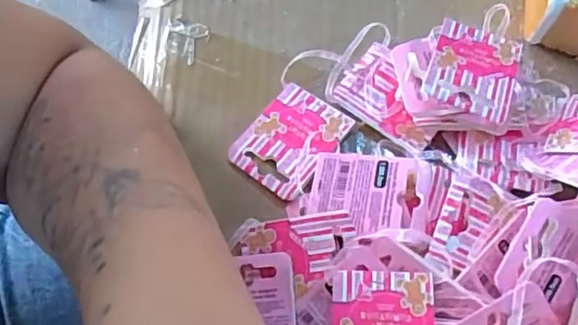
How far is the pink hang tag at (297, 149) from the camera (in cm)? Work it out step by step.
Edge pixels: (322, 100), (255, 181)
Physical size ≈ 5.8 cm
Size in pixels = √((322 - 255)² + (181 - 100)²) = 105 px
Focal length ≈ 580 px
Distance = focal length × physical size / size in pixels = 580 × 5.8 / 105 = 32.0 cm
